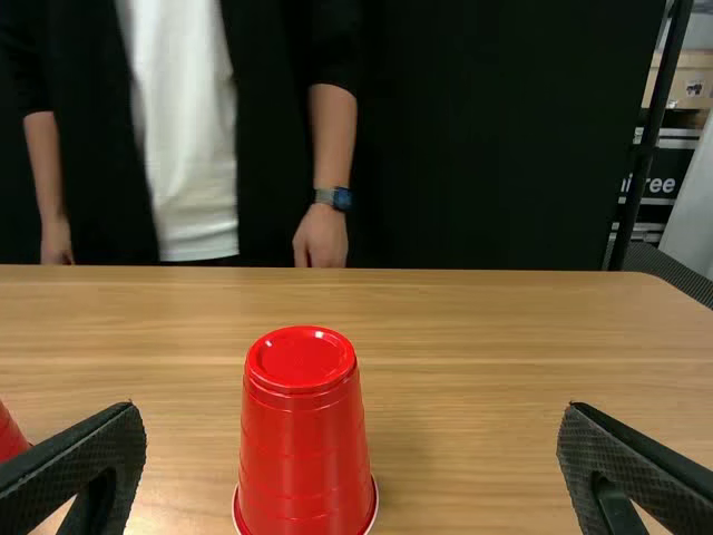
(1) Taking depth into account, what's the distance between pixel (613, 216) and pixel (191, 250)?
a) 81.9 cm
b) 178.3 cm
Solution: a
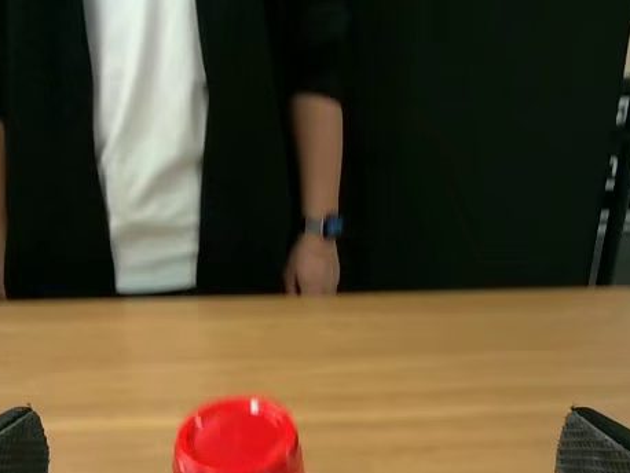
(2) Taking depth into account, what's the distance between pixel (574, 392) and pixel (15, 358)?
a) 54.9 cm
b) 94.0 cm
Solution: a
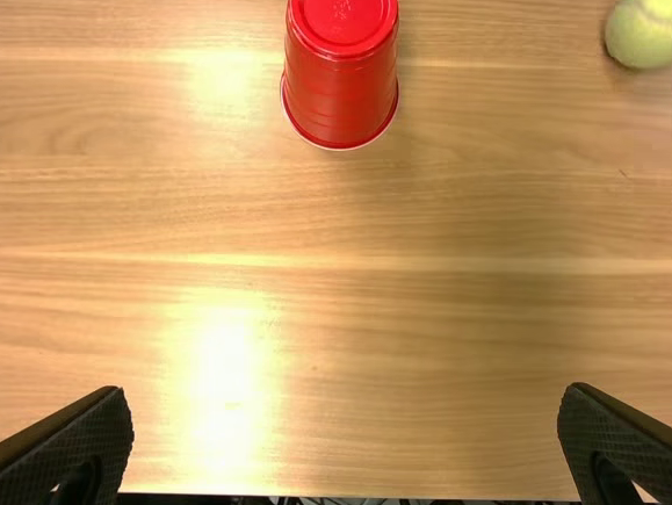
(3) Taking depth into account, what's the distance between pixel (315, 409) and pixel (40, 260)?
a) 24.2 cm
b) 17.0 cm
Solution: a
